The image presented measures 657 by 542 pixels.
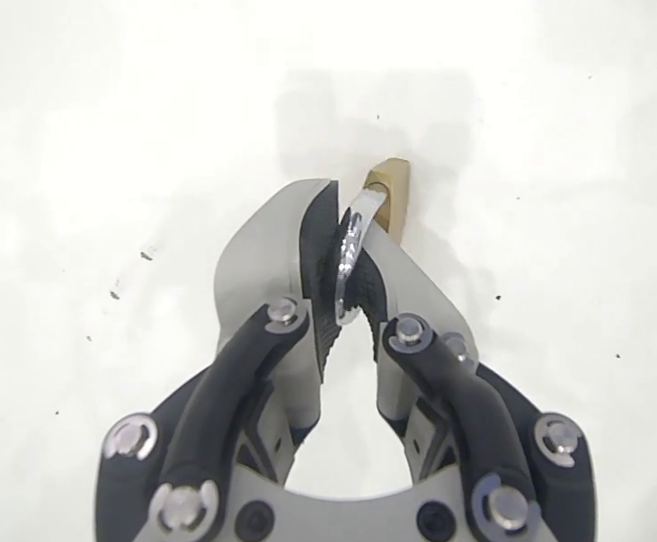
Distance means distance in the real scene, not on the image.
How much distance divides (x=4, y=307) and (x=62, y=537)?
0.14 m

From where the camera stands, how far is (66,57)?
0.517 feet

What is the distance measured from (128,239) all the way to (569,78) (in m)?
0.18

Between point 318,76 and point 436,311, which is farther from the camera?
point 318,76

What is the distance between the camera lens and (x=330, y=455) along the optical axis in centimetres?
21.0

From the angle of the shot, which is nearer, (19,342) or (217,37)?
(217,37)

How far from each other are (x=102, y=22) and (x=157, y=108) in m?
0.04

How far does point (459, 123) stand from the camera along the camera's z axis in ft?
0.49

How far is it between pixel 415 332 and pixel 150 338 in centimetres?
15.1

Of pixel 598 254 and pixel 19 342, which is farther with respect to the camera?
pixel 19 342

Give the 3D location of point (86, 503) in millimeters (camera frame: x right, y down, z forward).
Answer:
(-125, 120, 236)

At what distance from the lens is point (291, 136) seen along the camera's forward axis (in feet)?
0.52

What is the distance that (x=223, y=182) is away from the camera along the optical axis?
168 mm

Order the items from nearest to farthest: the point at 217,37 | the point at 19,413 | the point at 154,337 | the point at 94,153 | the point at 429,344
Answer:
1. the point at 429,344
2. the point at 217,37
3. the point at 94,153
4. the point at 154,337
5. the point at 19,413

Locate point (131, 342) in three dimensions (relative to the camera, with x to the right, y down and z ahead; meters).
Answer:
(-0.087, 0.031, 0.199)

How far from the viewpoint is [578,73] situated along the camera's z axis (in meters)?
0.14

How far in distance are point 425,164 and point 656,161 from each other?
85 millimetres

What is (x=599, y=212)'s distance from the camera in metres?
0.15

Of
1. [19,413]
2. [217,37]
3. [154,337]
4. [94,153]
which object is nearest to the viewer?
[217,37]

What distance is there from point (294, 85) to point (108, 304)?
123 millimetres

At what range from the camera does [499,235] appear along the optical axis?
163mm

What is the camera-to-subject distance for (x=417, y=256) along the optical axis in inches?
6.68

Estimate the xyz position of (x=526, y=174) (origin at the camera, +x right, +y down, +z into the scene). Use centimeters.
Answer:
(7.4, -3.6, 15.3)
